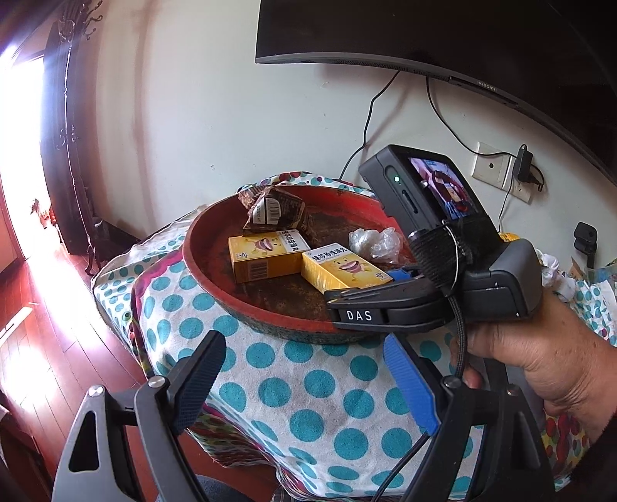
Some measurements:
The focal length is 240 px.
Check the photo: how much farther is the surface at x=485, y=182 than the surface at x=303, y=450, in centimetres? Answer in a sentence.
The surface at x=485, y=182 is farther by 27 cm.
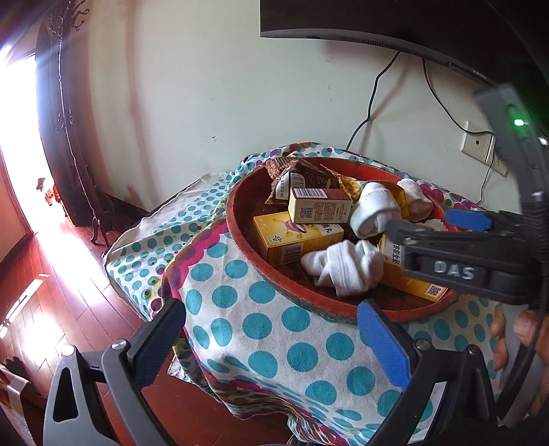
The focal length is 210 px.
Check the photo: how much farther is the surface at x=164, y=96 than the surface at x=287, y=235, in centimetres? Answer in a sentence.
The surface at x=164, y=96 is farther by 42 cm.
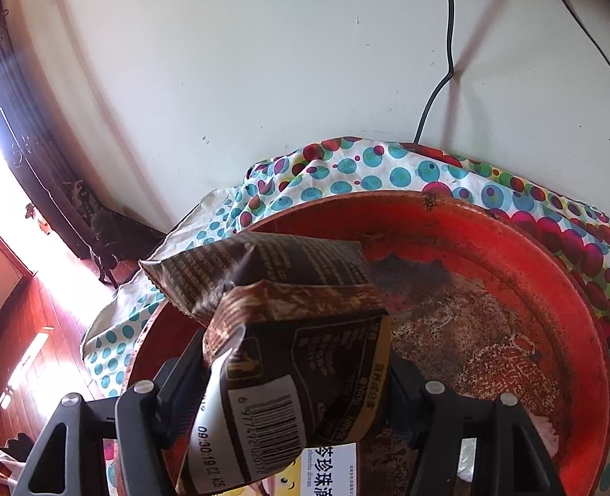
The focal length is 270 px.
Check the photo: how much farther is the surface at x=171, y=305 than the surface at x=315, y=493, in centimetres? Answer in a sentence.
The surface at x=171, y=305 is farther by 9 cm.
